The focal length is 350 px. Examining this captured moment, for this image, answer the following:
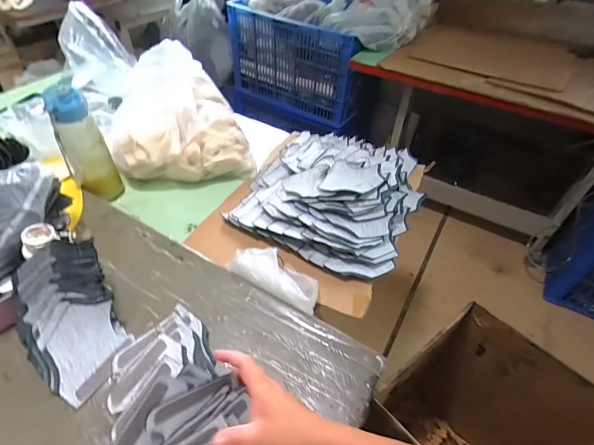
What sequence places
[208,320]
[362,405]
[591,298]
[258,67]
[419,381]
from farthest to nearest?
1. [258,67]
2. [591,298]
3. [419,381]
4. [208,320]
5. [362,405]

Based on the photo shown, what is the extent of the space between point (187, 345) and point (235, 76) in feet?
5.236

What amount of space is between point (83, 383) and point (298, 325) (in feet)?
0.992

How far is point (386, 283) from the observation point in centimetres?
140.2

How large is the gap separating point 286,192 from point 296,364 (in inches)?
13.89

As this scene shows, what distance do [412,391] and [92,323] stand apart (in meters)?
0.919

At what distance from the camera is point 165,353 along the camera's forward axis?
1.548 ft

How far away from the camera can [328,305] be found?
600 mm

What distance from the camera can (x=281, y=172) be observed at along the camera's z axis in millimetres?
791

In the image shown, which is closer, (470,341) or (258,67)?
(470,341)

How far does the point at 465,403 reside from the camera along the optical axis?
2.974ft

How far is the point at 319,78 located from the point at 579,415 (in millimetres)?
1407

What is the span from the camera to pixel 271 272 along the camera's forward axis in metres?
0.565

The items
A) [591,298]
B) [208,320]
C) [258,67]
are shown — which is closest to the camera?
[208,320]

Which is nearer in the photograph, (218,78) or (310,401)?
(310,401)

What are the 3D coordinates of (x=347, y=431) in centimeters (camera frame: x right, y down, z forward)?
(5.3, 21.8, 36.8)

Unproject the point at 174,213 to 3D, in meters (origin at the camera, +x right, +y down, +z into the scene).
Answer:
(-0.267, -0.020, 0.768)

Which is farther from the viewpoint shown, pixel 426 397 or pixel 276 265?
pixel 426 397

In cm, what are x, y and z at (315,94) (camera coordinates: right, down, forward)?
(8.6, -58.9, 162.7)

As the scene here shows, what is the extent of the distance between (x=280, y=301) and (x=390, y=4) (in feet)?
4.258

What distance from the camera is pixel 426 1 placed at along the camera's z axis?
1.462 m

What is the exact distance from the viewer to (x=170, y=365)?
0.458 m

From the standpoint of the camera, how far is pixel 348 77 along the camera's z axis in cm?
145.7
